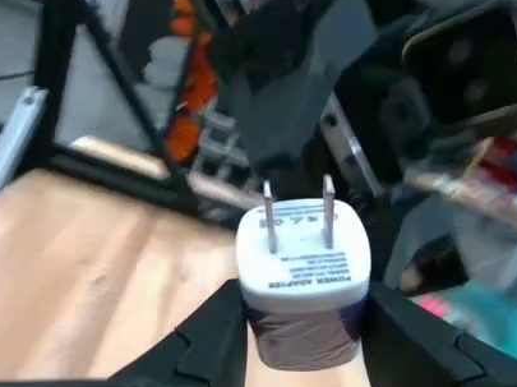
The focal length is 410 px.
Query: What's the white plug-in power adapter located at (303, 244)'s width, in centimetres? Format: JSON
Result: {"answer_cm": 2.7}
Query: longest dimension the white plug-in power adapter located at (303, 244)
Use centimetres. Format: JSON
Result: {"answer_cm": 4.1}
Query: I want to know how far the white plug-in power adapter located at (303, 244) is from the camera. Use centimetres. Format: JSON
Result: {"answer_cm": 8.9}
